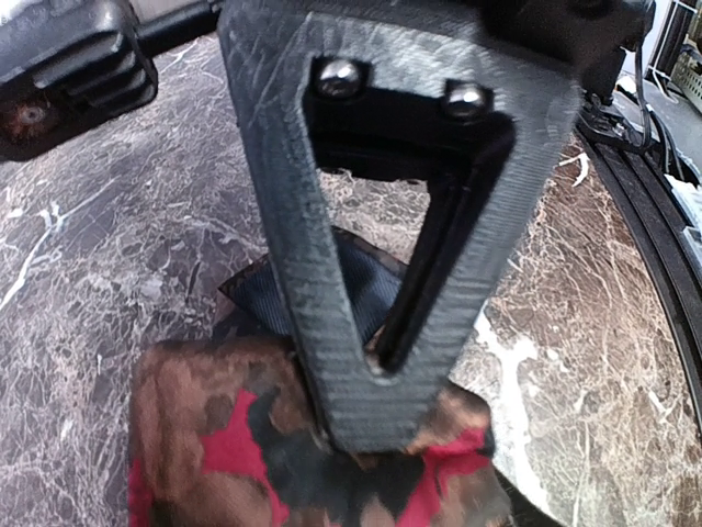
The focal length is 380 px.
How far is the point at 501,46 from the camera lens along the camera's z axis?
0.05 metres

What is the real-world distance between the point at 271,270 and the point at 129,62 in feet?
0.32

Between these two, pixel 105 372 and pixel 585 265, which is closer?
pixel 105 372

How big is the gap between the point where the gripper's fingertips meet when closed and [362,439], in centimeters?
4.0

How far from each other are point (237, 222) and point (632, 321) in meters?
0.19

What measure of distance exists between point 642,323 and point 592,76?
25.1cm

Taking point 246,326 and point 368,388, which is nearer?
point 368,388

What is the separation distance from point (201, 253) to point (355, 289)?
0.07 meters

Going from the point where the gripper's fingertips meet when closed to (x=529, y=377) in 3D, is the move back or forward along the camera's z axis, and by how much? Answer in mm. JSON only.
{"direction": "forward", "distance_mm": 31}

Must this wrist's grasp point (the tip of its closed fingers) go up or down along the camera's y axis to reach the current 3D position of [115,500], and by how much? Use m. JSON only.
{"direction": "down", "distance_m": 0.022}

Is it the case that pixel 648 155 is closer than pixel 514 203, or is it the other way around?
pixel 514 203

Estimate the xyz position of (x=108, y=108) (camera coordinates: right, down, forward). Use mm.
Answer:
(-56, -38, 73)

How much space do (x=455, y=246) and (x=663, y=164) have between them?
0.34 metres

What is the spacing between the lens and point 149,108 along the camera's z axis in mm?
255

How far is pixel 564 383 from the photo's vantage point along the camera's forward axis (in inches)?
4.77

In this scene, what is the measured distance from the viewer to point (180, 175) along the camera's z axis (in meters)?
0.20

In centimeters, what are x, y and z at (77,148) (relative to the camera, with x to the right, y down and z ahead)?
(-19.4, -8.5, 22.0)

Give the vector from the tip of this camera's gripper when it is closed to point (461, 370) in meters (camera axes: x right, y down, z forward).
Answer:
(0.040, -0.017, 0.034)

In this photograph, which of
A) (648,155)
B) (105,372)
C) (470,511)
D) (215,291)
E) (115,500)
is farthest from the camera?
(648,155)

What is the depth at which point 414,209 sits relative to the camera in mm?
180

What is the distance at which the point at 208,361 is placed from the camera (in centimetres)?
6.4

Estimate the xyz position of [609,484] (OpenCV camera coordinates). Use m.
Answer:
(0.095, 0.078, 0.094)

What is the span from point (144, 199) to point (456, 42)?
0.18m

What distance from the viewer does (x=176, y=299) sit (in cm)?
14.2

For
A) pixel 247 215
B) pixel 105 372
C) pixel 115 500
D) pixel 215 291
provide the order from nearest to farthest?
pixel 115 500 → pixel 105 372 → pixel 215 291 → pixel 247 215

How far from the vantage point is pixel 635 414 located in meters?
0.11

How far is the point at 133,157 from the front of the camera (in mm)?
209
